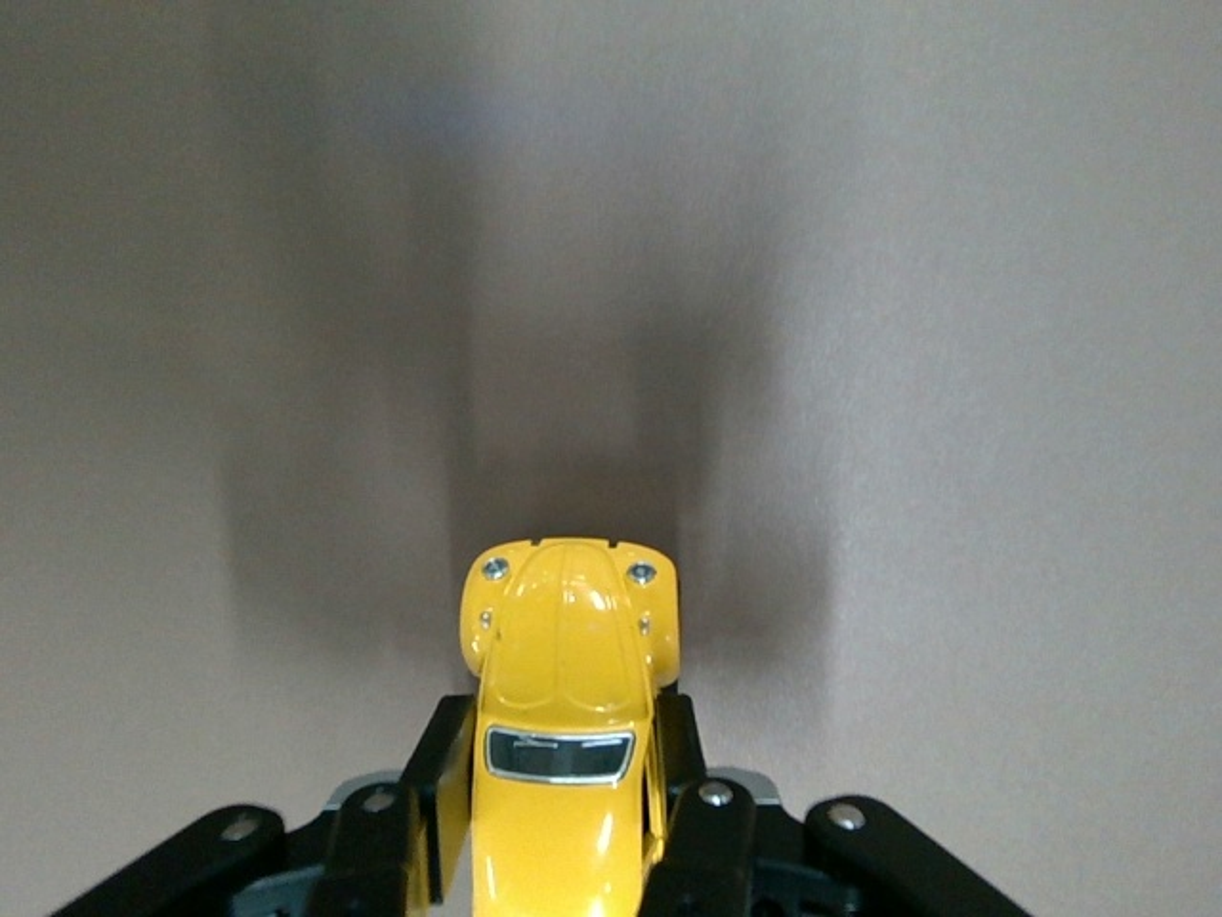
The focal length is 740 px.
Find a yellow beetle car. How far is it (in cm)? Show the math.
Location: (569, 619)
Opposite edges: (476, 727), (652, 727)
Size in pixels = 652 - 476 = 176 px
Real size ~ 3.1 cm
Depth = focal length * real size / size in pixels = 740 * 3.1 / 176 = 13.0 cm
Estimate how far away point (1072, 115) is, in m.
0.151
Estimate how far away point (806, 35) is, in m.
0.152
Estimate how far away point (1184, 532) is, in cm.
15.9
